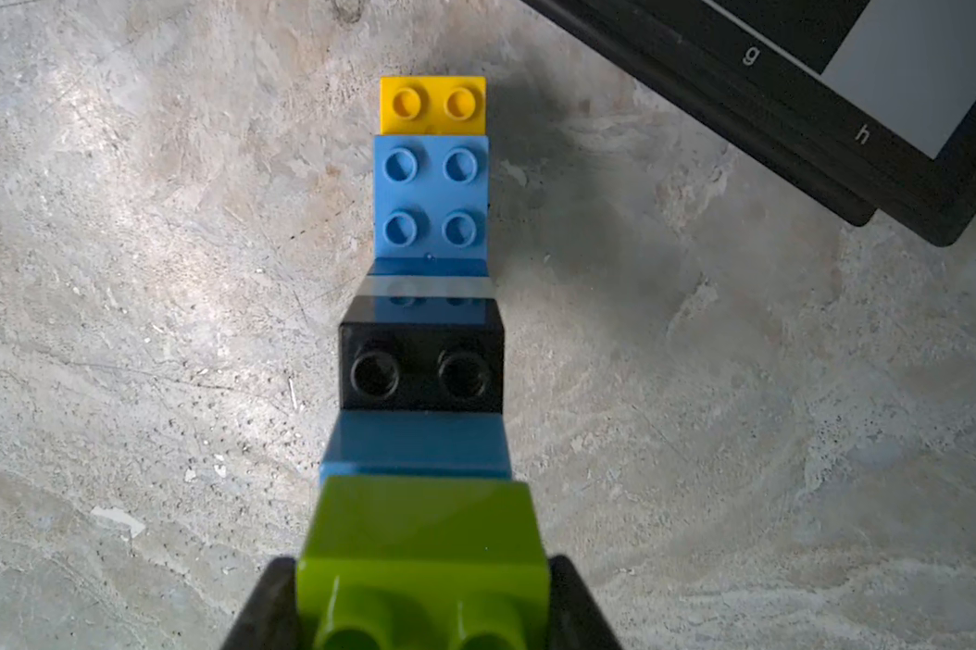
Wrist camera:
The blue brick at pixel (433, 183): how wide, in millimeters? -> 29 mm
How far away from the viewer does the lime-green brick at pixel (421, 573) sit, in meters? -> 0.081 m
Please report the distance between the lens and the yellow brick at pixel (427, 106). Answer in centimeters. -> 17.1 cm
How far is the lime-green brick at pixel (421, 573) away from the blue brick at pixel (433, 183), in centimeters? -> 9.6 cm
